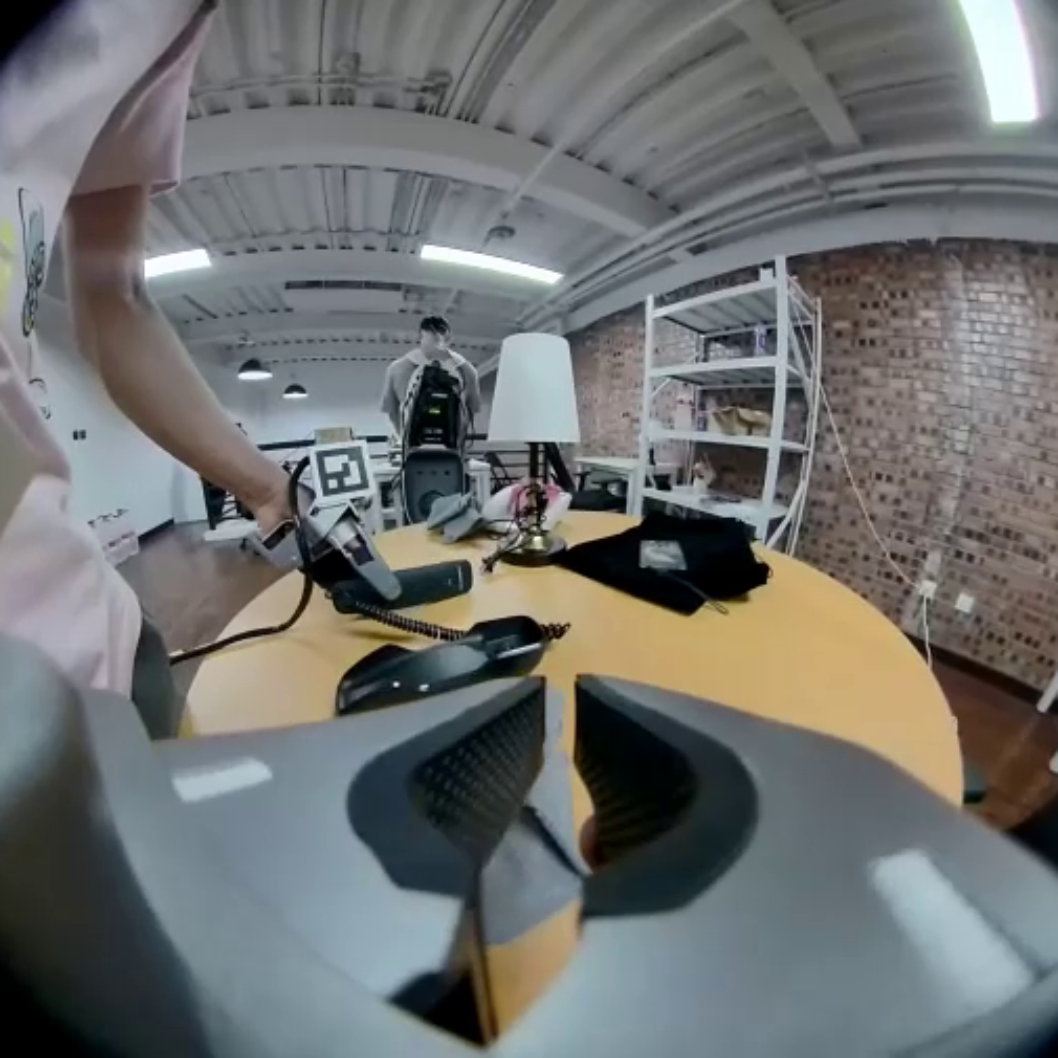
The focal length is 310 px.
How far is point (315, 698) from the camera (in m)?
0.219
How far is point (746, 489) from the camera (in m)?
2.146
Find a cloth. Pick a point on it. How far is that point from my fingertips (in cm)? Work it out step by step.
Where the fingertips would meet: at (541, 667), depth ≈ 10.7 cm
Cloth: at (721, 568), depth ≈ 46.1 cm
Forward = object depth − fingertip depth = 46.1 − 10.7 = 35.4 cm
Right of the fingertips ≈ 26.0 cm
Down from the fingertips ≈ 2.5 cm
Distance = √(forward² + right² + down²) = √(35.4² + 26.0² + 2.5²) = 44.0 cm
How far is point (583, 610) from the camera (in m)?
0.406
